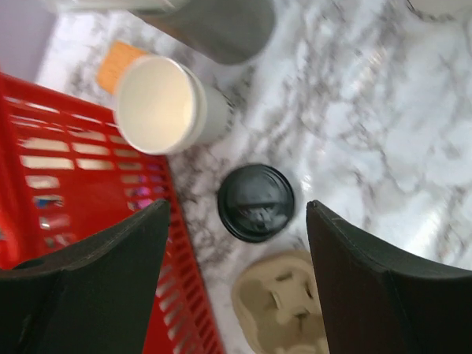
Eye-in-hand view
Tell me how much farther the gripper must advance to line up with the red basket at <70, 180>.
approximately 0.073 m
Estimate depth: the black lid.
approximately 0.370 m
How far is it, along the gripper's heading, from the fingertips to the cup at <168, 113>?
approximately 0.145 m
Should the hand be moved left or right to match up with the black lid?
right
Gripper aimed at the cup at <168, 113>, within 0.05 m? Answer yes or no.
no
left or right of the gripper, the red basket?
left
